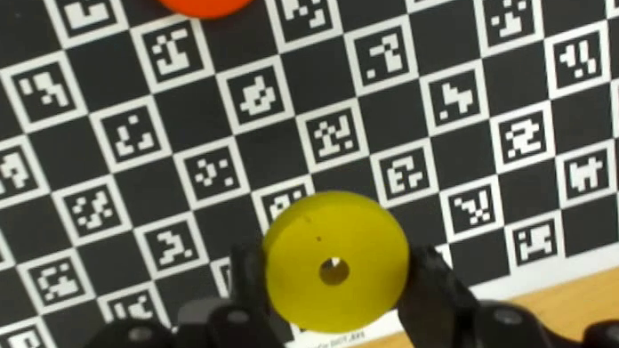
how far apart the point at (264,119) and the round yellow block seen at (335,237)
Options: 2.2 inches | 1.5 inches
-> 2.2 inches
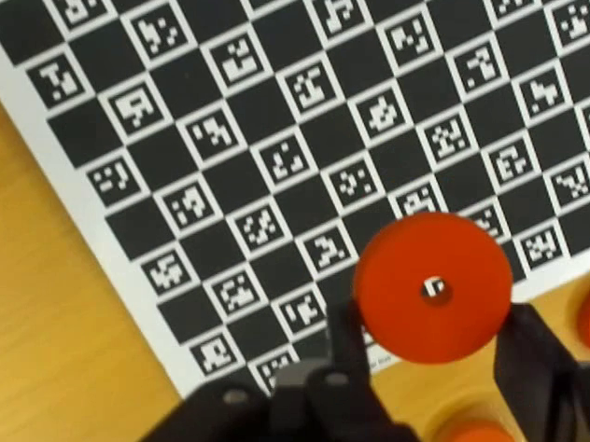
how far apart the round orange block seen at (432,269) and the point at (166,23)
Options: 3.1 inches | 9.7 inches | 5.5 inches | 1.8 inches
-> 5.5 inches
